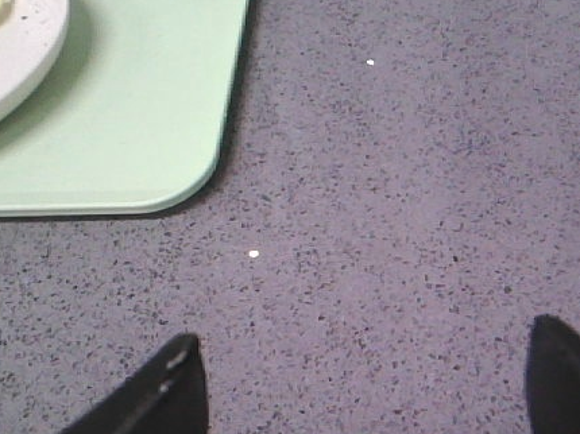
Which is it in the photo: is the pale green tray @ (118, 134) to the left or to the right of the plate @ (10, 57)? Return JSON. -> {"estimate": "right"}
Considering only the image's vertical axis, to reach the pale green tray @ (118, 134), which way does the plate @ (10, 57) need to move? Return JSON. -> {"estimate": "down"}
